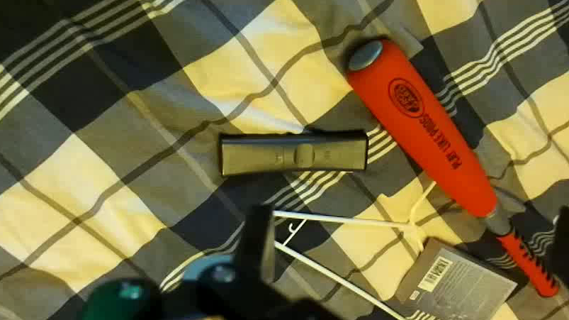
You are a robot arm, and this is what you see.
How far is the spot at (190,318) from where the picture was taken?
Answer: approximately 11.2 cm
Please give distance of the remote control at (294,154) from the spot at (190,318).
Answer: approximately 54.5 cm
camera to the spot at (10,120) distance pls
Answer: approximately 56.8 cm
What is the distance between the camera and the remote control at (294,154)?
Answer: approximately 65.4 cm
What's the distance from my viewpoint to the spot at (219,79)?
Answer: approximately 59.9 cm
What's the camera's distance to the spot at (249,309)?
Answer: approximately 10.2 cm
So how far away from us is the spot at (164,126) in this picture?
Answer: approximately 60.8 cm
